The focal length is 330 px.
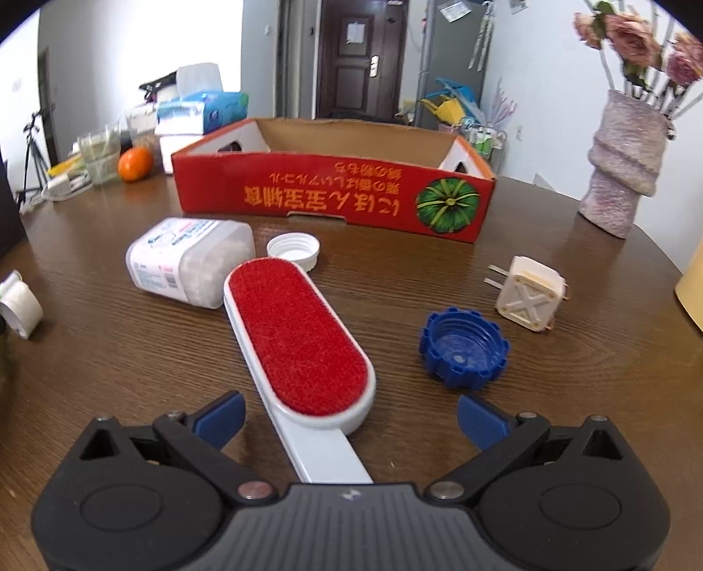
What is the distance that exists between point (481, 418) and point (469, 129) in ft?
6.71

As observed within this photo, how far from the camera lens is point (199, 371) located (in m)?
0.18

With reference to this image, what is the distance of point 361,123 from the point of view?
0.43 m

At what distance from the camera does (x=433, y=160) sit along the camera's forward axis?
45.3cm

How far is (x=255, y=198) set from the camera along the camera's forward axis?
0.996ft

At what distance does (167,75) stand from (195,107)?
154mm

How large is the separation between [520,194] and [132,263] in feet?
1.73

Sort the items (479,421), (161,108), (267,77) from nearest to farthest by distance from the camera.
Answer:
(479,421) < (161,108) < (267,77)

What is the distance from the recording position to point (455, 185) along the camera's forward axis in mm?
266

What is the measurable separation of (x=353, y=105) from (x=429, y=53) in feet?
6.81

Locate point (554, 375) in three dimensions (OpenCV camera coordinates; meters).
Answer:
(0.137, 0.040, 0.191)

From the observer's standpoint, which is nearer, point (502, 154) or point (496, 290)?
point (496, 290)

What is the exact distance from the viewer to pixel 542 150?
1.17 meters

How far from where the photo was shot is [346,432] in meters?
0.14

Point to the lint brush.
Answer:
(299, 343)

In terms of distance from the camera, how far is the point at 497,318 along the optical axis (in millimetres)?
229

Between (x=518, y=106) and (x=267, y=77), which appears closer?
(x=518, y=106)

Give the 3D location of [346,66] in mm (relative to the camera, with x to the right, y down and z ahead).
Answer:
(-86, -3433, 3503)
